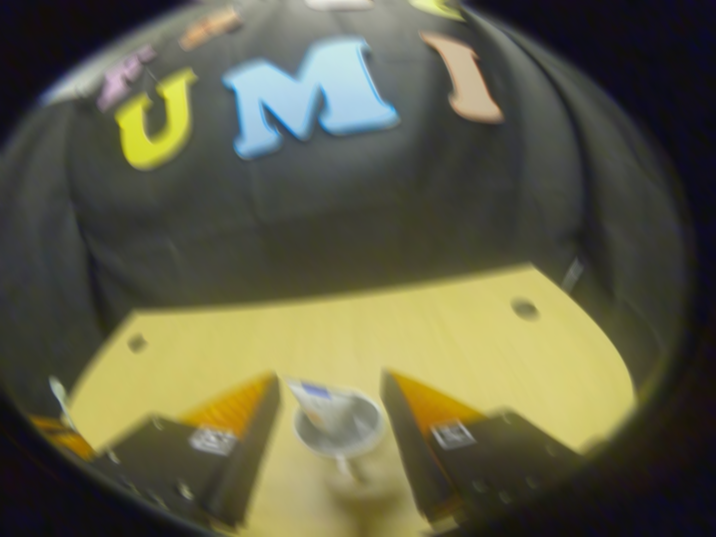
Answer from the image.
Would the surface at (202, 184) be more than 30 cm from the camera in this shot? yes
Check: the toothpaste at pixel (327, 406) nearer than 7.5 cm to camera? no
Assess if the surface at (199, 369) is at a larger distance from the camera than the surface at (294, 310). no
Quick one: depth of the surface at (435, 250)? 54.7 cm
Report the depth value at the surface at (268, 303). 58.6 cm
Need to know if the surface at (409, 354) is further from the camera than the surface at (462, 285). no
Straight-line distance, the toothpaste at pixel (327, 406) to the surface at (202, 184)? 58.2 cm
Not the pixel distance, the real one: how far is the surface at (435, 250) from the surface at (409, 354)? 30.5 cm
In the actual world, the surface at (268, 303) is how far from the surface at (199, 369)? 30.0 cm
